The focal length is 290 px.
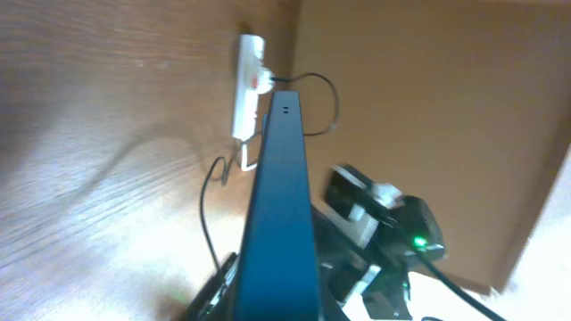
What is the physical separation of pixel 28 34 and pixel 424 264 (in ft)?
1.38

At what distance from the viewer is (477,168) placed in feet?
2.82

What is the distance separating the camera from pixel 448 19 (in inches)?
31.13

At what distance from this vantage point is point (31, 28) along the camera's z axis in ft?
0.72

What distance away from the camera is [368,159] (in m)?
0.94

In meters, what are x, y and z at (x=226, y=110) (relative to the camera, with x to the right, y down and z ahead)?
(-0.114, -0.097, 0.554)

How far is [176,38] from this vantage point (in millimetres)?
376

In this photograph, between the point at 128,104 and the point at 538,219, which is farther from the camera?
the point at 538,219

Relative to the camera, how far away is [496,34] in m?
0.77

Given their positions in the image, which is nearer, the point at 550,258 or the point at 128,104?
the point at 128,104

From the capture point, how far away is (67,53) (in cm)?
24.7

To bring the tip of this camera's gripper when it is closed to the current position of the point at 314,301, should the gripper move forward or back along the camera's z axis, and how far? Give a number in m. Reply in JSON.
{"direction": "back", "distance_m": 0.031}

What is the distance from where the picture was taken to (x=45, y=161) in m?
0.25

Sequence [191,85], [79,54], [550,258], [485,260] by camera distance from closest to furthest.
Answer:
1. [79,54]
2. [191,85]
3. [485,260]
4. [550,258]

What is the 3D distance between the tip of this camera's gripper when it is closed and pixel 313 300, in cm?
3.2

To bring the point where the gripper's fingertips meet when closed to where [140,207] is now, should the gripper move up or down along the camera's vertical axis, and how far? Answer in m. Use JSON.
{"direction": "down", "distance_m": 0.027}

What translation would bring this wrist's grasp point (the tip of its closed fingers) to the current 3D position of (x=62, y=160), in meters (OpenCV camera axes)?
(-0.204, -0.034, 0.167)

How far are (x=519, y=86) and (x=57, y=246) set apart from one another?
103.5cm

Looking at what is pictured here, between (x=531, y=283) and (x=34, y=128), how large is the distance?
3.06 meters

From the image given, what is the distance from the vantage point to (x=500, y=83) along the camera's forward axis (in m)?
0.79

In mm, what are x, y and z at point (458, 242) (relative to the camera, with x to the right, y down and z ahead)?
(556, 265, 927)

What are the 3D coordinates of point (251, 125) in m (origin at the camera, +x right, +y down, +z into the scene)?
(-0.075, -0.077, 0.628)

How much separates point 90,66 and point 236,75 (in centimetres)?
31.8

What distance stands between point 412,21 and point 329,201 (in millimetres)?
741

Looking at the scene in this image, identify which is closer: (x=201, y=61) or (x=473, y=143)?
(x=201, y=61)

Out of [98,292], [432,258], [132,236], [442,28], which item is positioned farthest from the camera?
[442,28]

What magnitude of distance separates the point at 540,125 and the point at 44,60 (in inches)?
41.59
